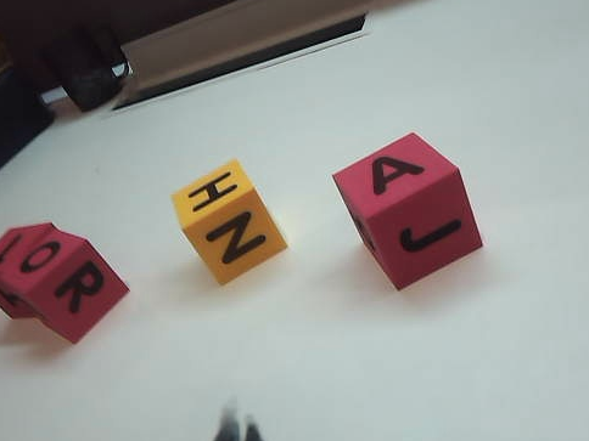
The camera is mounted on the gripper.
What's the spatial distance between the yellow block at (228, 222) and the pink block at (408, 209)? 11.7 cm
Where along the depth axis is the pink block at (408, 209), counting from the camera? 26.2 cm
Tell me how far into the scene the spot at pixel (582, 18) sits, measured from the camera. 42.5 cm
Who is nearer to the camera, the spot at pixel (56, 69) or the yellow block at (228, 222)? the yellow block at (228, 222)
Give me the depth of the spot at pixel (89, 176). 60.6 cm
